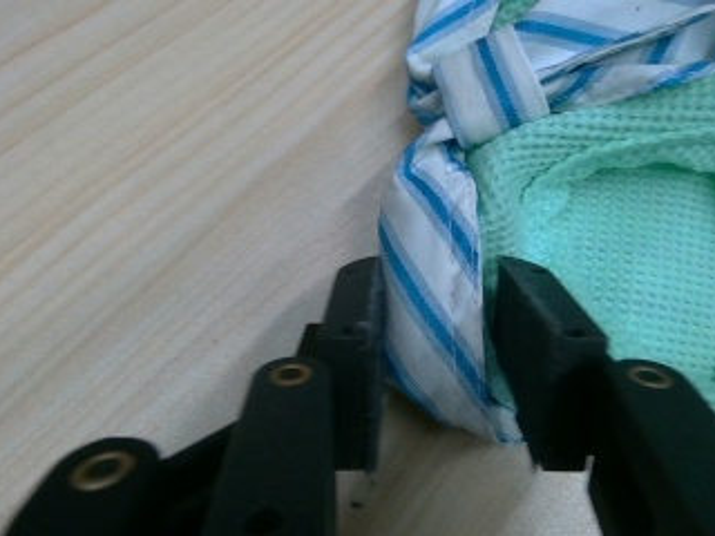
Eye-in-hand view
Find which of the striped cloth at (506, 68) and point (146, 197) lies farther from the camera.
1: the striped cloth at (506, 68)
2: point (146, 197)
2: point (146, 197)
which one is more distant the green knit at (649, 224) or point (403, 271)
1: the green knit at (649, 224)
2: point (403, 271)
1: the green knit at (649, 224)
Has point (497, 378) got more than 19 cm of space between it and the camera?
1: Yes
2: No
2: No
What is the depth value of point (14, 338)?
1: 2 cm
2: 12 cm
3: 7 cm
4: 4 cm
2: 12 cm
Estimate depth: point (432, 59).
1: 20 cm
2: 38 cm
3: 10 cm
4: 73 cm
3: 10 cm
